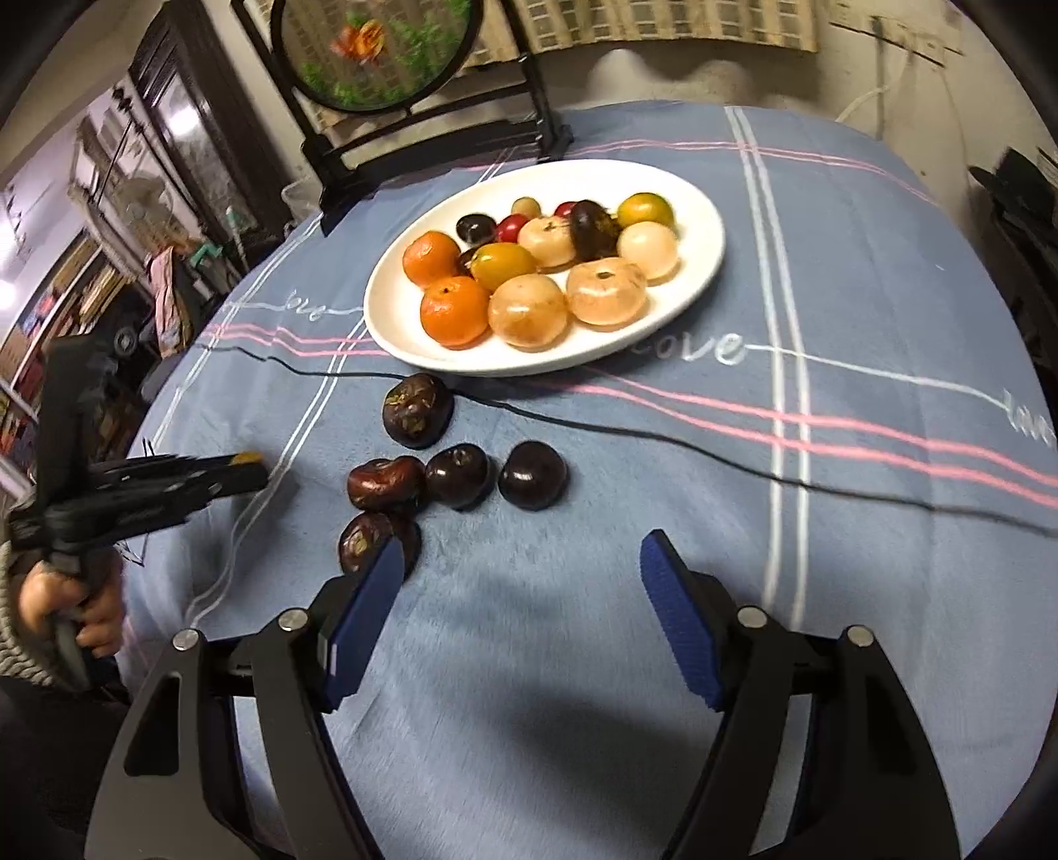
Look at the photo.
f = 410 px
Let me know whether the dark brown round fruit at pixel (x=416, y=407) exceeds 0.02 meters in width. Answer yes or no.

yes

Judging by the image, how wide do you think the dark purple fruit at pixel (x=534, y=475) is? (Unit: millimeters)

28 millimeters

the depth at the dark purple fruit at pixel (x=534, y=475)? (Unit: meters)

0.176 meters

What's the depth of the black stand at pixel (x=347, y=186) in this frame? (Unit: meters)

0.502 meters

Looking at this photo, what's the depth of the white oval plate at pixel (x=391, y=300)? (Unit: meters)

0.282 meters

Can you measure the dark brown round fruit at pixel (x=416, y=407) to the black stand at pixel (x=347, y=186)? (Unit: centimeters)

51.3 centimeters

